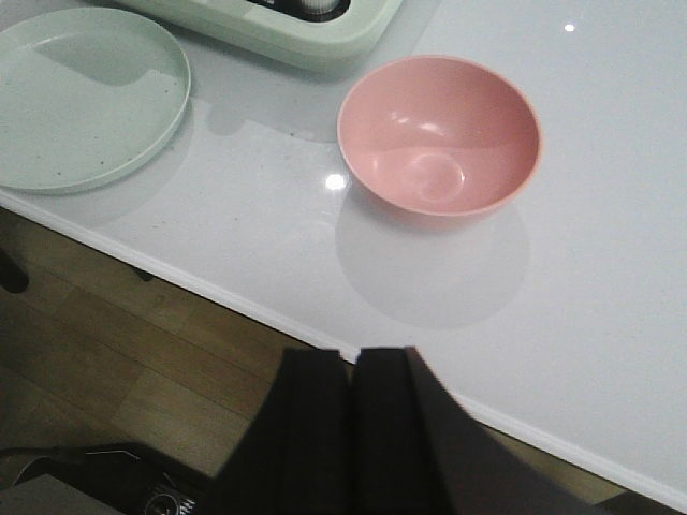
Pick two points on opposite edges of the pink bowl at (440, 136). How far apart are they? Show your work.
Physical size ~ 13.4 cm
Opposite edges: (338, 136), (539, 136)
Size in pixels = 539 - 338 = 201 px
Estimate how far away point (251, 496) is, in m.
0.07
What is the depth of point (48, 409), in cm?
107.3
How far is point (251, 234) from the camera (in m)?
0.38
